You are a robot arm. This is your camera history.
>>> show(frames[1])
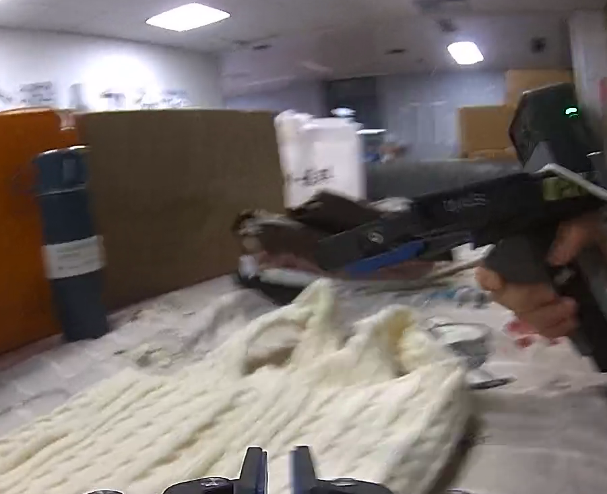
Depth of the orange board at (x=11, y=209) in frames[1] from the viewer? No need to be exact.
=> The camera is 54 cm from the orange board at (x=11, y=209) in frames[1].
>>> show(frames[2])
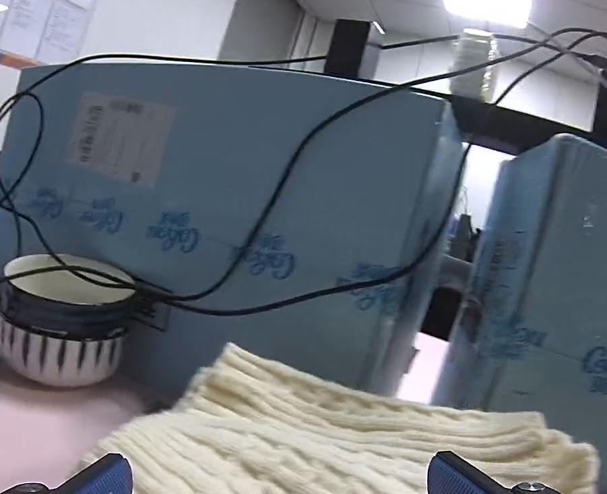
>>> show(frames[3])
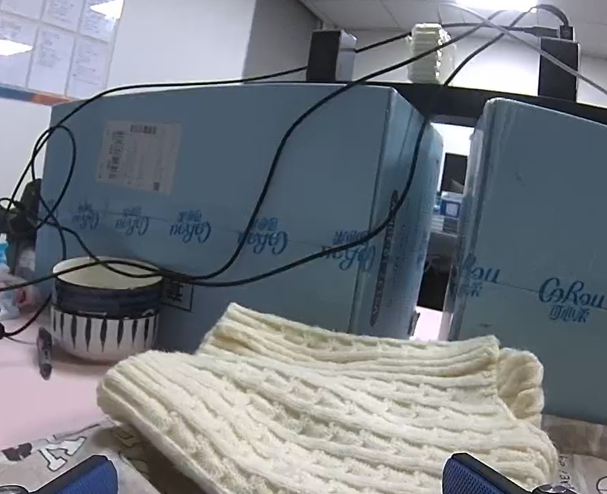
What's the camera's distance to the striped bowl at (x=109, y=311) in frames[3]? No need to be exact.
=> 43 cm, roughly.
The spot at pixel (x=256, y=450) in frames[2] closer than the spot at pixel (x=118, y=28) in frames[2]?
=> yes
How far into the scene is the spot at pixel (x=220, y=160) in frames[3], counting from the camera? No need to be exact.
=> Approximately 48 cm.
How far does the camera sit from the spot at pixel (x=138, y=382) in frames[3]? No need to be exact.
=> That's 25 cm.
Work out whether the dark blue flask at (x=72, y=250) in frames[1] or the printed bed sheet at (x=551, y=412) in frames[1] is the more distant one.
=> The dark blue flask, I'd say.
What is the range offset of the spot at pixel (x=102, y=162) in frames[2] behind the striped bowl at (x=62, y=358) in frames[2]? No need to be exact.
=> Something like 11 cm.
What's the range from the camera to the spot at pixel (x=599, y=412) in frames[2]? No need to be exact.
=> Maybe 30 cm.
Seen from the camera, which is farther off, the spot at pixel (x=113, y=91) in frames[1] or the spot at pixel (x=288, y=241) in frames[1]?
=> the spot at pixel (x=113, y=91) in frames[1]
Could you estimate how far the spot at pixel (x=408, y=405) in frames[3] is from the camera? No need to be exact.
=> Close to 30 cm.
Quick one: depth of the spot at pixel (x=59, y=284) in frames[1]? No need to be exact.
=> The spot at pixel (x=59, y=284) in frames[1] sits about 54 cm away.
